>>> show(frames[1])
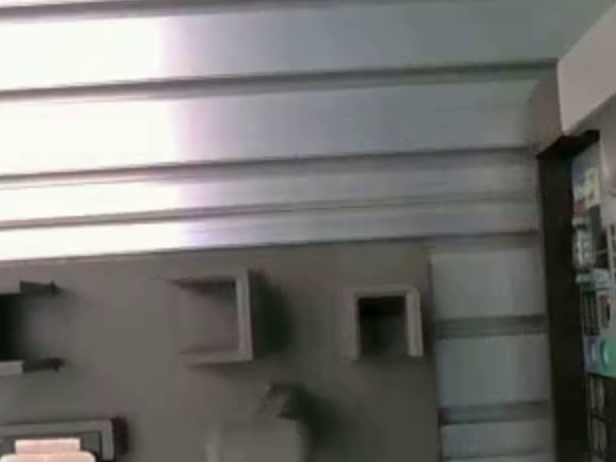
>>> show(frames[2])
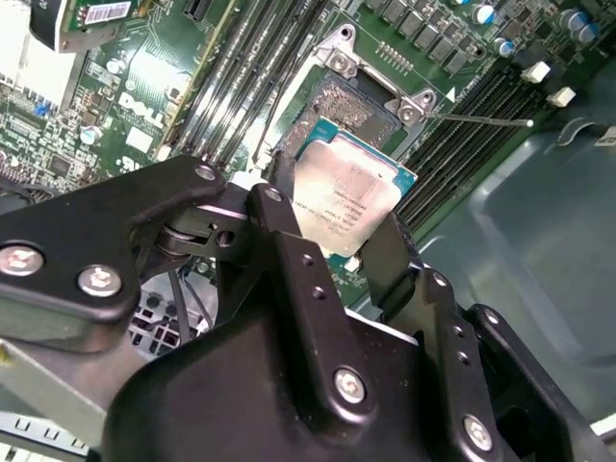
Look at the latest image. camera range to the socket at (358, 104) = 21.0 cm.
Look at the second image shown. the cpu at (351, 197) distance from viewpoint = 15.3 cm.
